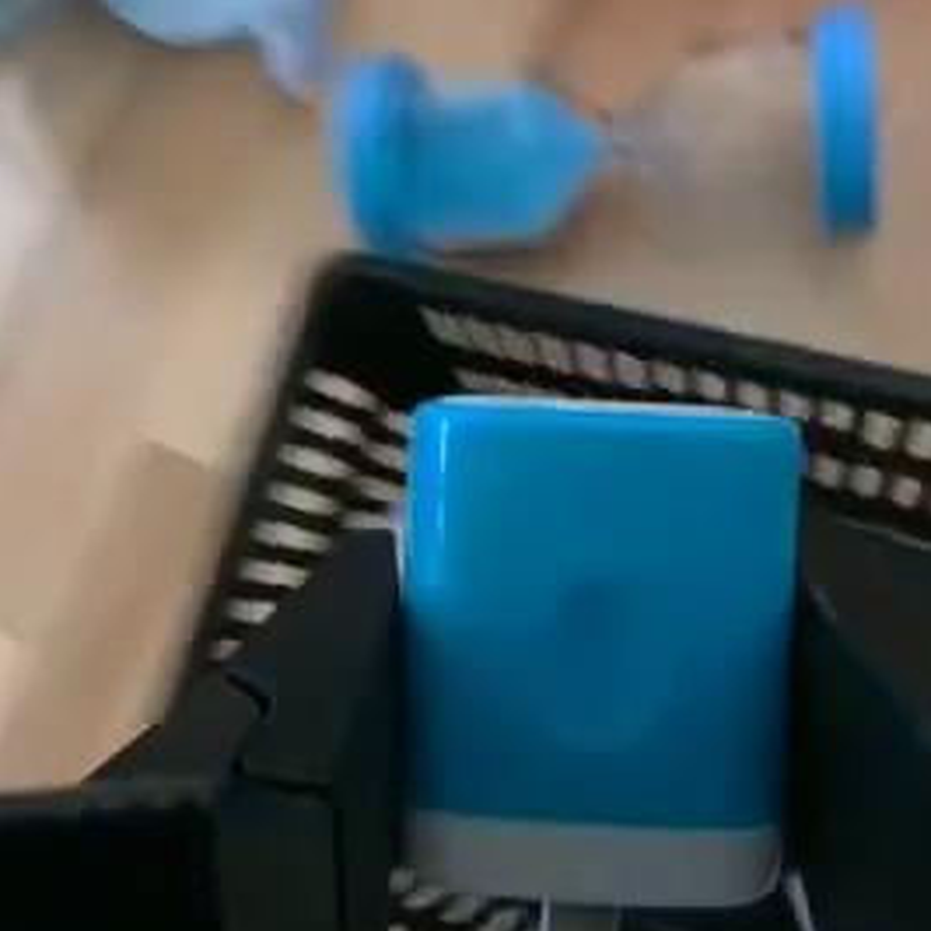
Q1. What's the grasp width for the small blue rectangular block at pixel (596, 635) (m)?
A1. 0.029 metres.

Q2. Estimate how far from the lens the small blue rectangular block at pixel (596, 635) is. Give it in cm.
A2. 8.5 centimetres.

